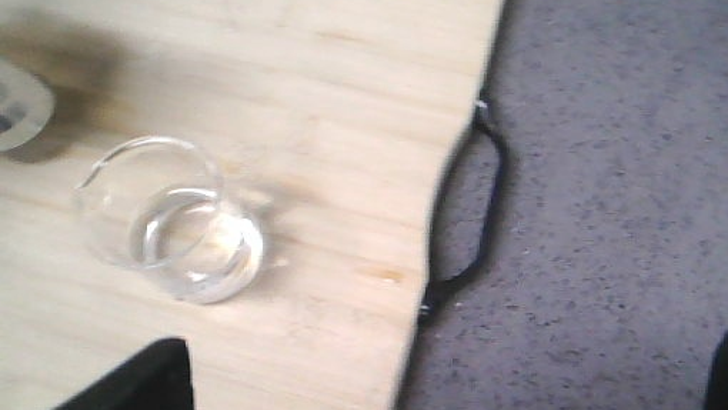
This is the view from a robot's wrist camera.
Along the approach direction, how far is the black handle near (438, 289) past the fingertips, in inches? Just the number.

6.2

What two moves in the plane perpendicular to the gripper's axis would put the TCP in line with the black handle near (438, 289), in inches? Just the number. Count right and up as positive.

[-0.3, -2.6]

